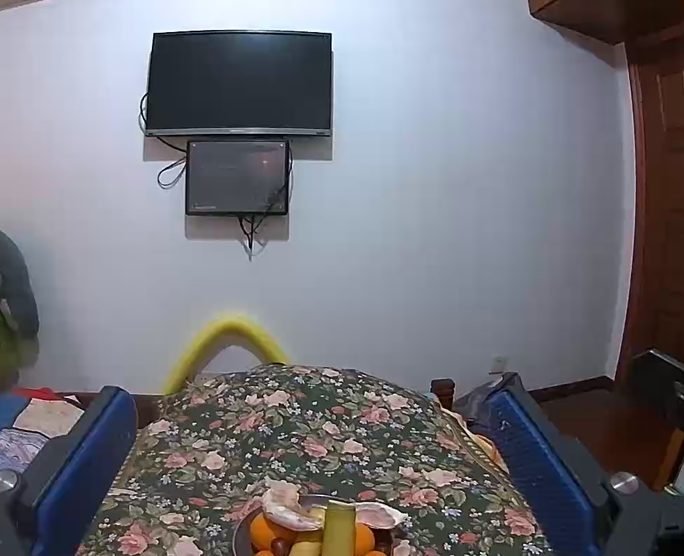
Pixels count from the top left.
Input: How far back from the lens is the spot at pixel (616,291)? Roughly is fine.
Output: The spot at pixel (616,291) lies at roughly 2.1 metres from the camera.
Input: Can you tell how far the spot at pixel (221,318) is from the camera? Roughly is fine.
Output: The estimated depth of the spot at pixel (221,318) from the camera is 1.7 metres.
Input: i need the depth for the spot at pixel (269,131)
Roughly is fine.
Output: From the viewpoint of this photo, the spot at pixel (269,131) is 1.6 metres away.
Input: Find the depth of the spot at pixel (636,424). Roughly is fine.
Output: The spot at pixel (636,424) lies at roughly 1.8 metres from the camera.
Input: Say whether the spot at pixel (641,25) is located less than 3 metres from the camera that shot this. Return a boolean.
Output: true
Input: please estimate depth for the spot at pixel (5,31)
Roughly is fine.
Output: Relative to the camera, the spot at pixel (5,31) sits at a depth of 1.3 metres.
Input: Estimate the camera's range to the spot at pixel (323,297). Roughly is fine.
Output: The distance between the lens and the spot at pixel (323,297) is 1.8 metres.
